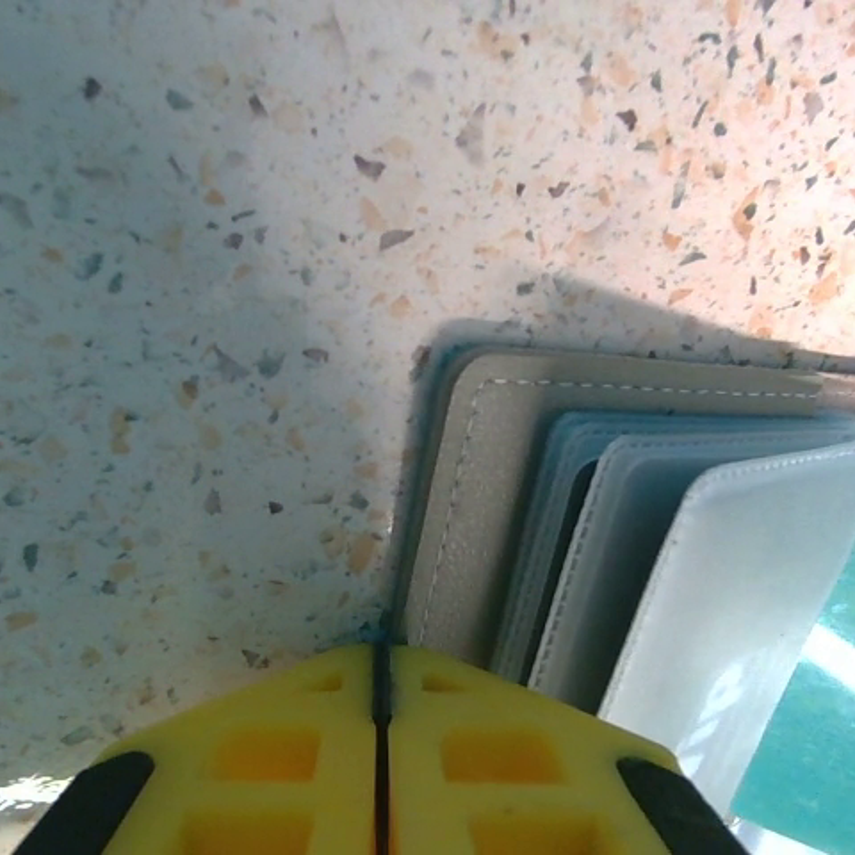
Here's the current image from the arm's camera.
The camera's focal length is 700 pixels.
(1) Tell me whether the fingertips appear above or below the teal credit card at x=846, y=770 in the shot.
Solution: above
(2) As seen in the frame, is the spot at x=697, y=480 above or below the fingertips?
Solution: above
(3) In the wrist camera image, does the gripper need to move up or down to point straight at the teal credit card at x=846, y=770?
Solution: down
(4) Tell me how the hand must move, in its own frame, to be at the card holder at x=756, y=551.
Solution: 4.8 centimetres to the right, 1.9 centimetres up, 0.5 centimetres forward
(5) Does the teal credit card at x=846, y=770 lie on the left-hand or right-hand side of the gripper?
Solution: right
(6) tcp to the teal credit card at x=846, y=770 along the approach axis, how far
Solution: 1.2 centimetres
